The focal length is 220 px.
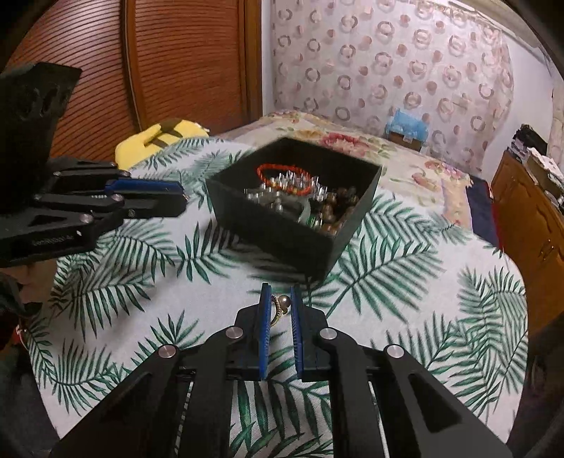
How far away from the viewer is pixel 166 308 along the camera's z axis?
0.159 meters

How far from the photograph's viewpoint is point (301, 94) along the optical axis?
1822mm

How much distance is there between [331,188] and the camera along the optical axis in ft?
0.823

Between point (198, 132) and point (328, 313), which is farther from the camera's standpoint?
point (198, 132)

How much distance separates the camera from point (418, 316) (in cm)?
14.9

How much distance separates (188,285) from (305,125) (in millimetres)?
1256

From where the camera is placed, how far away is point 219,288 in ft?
0.573

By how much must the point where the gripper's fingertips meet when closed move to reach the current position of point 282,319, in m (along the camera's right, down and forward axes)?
(0.000, 0.025, 0.027)

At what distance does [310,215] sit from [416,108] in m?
1.969

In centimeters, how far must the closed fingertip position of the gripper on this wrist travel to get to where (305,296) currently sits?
4.5

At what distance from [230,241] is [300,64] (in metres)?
2.179

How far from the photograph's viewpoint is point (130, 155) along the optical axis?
500 millimetres

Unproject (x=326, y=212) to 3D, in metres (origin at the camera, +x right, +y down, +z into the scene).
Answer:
(0.045, -0.025, 0.210)

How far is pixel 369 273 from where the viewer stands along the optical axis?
182 millimetres

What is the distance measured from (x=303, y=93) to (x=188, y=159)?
1.994 meters

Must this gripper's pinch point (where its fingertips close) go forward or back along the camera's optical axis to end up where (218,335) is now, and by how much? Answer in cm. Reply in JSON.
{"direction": "back", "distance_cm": 5.3}

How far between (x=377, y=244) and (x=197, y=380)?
199 mm

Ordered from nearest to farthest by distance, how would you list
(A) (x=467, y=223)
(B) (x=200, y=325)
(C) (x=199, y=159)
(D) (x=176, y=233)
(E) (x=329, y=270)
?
(B) (x=200, y=325), (E) (x=329, y=270), (D) (x=176, y=233), (C) (x=199, y=159), (A) (x=467, y=223)

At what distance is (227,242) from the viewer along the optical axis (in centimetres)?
20.9

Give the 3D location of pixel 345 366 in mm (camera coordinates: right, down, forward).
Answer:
(21, 43, 61)

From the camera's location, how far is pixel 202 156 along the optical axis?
34.2cm

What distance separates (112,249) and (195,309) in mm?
145

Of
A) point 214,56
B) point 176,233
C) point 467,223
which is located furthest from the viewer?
point 214,56

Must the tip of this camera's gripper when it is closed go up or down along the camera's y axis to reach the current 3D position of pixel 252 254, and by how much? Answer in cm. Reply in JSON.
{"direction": "up", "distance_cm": 2.1}

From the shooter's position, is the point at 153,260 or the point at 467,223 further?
the point at 467,223

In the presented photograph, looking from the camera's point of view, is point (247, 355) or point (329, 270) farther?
point (329, 270)

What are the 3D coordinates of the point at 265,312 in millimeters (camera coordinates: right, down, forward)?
(-7, 34, 94)
